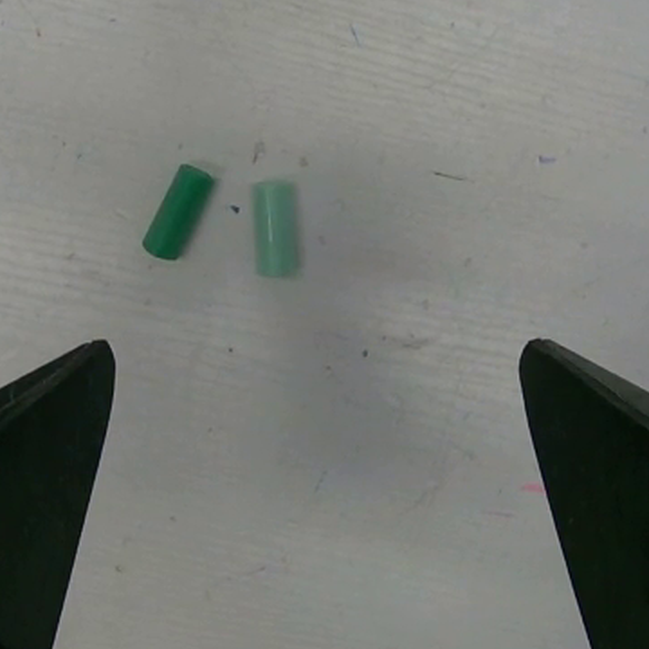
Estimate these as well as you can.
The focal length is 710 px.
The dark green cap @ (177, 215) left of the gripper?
Yes.
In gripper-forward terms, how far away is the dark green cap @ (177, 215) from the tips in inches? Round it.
3
